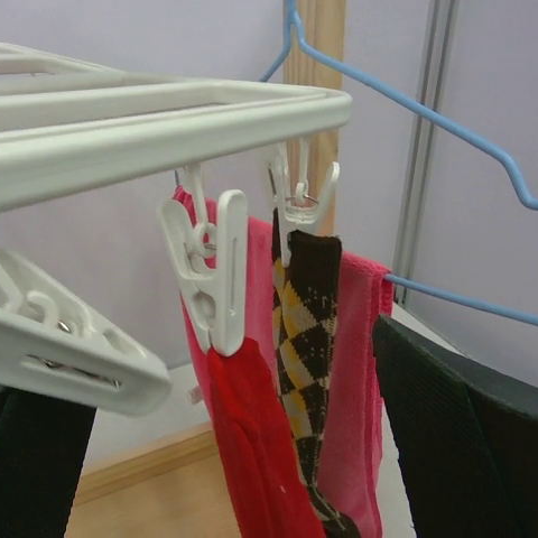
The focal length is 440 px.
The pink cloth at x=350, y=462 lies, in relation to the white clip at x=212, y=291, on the right side of it in the image.
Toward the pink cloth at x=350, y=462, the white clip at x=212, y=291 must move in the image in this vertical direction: down.
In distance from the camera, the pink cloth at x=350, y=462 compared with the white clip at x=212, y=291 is farther.
